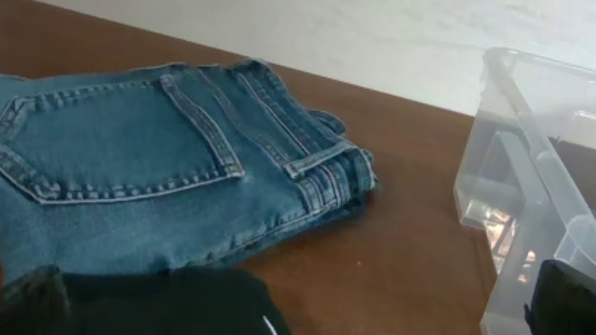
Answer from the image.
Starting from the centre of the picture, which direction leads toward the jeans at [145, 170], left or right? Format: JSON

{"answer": "left"}

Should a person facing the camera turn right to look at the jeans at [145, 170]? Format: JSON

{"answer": "yes"}

